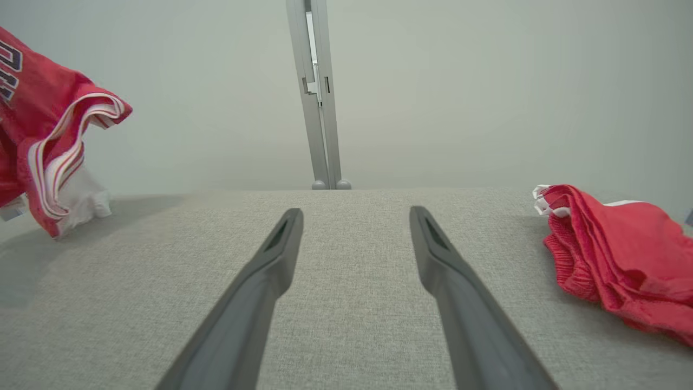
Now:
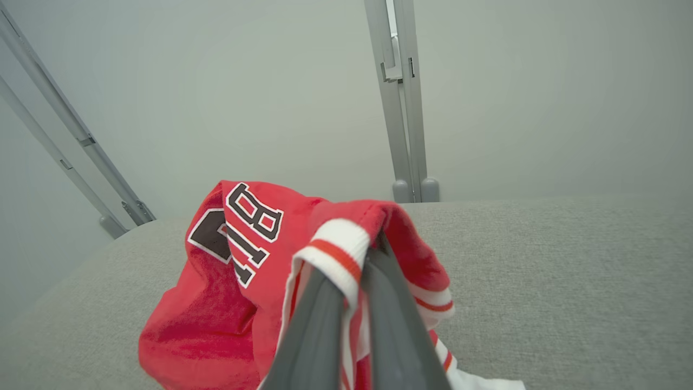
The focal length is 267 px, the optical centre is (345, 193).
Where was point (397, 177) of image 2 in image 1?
[316, 178]
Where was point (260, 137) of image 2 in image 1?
[190, 132]
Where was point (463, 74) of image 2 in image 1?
[367, 95]
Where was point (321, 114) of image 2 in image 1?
[250, 116]
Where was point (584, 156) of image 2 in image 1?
[457, 168]
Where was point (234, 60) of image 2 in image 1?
[170, 58]
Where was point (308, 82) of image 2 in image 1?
[239, 86]
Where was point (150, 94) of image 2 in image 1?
hidden
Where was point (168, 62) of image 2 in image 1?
[101, 51]
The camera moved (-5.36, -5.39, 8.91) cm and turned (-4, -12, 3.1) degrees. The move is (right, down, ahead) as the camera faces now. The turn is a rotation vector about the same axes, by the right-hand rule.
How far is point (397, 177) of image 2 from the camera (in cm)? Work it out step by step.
In image 1: (316, 178)
Lens distortion: small
Without the rotation = (316, 178) rotated by (4, 12, -3.1) degrees = (371, 159)
Shift in x = 371 - 397 = -26 px
Pixels from centre = 371 - 345 = 26 px
Depth = (focal length * move right - pixels from centre * move ahead) / shift = (267 * (-5.36) - 26 * 8.91) / (-26) = (-1431.12 - 231.66) / (-26) = -1662.78 / (-26) = 64.0 cm
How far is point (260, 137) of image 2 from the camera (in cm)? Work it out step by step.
In image 1: (190, 132)
Lens distortion: small
Without the rotation = (190, 132) rotated by (4, 12, -3.1) degrees = (252, 125)
Shift in y = 125 - 137 = -12 px
Pixels from centre = 125 - 193 = -68 px
Depth = (focal length * move down - pixels from centre * move ahead) / shift = (267 * (-5.39) - (-68) * 8.91) / (-12) = (-1439.13 - (-605.88)) / (-12) = -833.25 / (-12) = 69.4 cm
